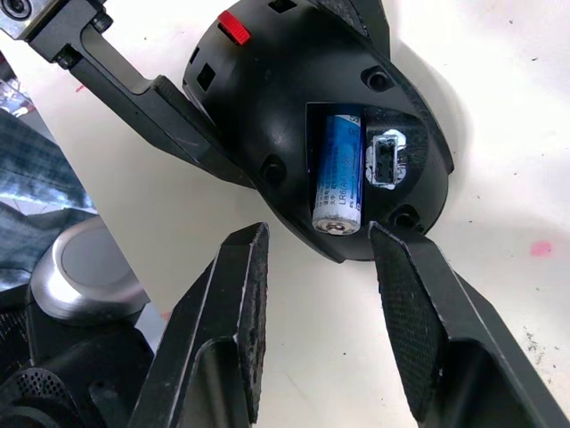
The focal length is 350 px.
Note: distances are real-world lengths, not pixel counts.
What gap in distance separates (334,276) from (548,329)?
0.068 meters

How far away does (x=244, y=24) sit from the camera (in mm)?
120

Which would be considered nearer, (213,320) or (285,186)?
(213,320)

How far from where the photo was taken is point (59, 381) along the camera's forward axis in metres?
0.218

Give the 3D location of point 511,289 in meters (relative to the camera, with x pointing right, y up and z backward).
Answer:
(0.072, -0.026, -0.112)

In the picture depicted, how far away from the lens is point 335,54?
0.108m

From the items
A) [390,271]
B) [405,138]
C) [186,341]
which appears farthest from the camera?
[405,138]

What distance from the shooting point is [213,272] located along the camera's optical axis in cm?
7.0

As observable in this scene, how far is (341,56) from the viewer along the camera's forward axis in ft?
0.354

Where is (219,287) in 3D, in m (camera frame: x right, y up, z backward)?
(-0.013, -0.015, -0.067)

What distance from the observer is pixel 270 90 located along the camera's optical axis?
0.367ft

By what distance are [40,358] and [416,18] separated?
0.316m

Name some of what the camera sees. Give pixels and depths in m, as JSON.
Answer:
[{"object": "battery", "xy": [341, 183], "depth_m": 0.103}]

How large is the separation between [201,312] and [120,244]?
110 millimetres

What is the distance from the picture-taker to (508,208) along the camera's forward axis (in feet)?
0.376

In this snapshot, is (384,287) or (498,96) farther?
(498,96)

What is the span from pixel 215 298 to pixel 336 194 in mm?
51

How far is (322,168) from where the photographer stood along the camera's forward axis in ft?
0.351
